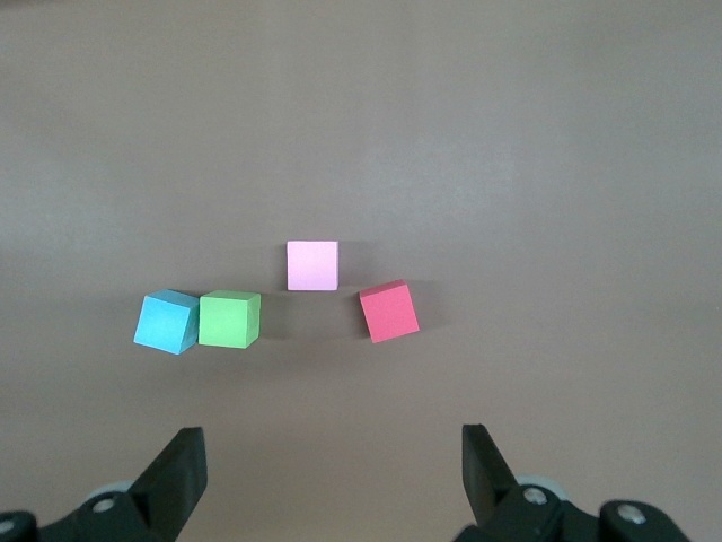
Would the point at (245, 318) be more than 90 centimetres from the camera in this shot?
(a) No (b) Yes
(a) No

